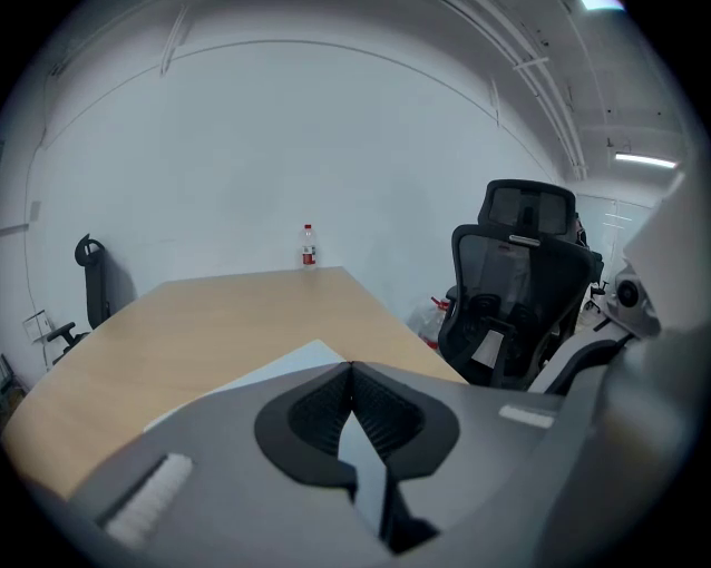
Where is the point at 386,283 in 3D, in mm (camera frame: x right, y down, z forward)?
(196, -4, 1064)

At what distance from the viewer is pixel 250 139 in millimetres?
572

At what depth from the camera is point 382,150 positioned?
79.6 centimetres

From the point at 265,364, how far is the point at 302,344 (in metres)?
0.082

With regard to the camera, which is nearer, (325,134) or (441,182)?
(325,134)

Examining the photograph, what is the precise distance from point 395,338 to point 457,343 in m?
0.626

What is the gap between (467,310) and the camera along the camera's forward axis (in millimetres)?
689

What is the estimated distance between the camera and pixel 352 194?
829 millimetres

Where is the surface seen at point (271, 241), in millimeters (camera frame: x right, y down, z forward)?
(-420, -214, 772)

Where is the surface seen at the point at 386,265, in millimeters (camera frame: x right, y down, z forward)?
(189, -114, 1023)

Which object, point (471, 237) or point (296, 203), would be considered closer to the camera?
point (471, 237)

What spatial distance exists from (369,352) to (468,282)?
0.581 m

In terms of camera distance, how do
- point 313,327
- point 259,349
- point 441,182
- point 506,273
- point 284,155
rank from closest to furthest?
point 259,349 < point 313,327 < point 506,273 < point 284,155 < point 441,182

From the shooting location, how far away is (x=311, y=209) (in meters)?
0.789

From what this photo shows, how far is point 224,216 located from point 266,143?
413 mm

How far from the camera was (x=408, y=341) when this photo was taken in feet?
1.106

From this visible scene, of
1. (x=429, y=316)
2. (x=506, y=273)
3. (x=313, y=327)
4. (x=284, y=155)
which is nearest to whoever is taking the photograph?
(x=313, y=327)

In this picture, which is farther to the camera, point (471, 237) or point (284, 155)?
point (284, 155)

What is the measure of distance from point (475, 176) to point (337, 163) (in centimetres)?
114.7

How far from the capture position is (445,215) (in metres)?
1.068

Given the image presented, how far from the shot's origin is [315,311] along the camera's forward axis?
45.1cm

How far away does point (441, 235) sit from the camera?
1.106 meters

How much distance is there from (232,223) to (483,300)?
1195mm
